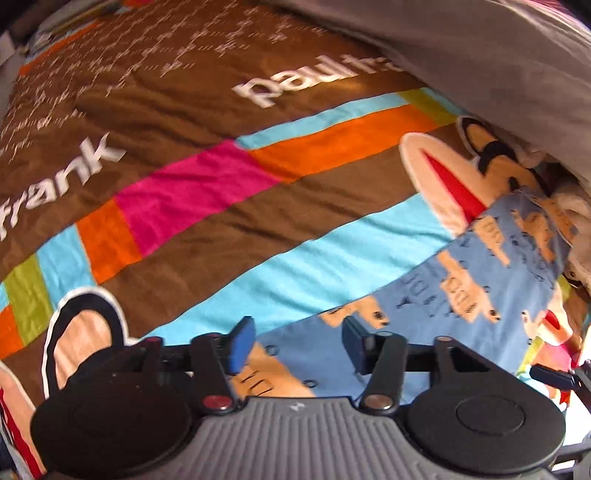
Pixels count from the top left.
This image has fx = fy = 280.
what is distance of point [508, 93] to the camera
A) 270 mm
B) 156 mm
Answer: A
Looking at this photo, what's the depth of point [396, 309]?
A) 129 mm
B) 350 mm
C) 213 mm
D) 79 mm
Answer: C
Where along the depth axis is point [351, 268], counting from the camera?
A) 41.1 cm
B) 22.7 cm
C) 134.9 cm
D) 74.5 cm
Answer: B
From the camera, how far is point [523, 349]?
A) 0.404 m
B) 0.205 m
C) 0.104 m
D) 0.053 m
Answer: B
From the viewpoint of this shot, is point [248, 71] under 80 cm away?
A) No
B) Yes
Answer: B
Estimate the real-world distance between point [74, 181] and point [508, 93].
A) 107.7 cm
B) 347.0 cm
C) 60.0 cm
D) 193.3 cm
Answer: C
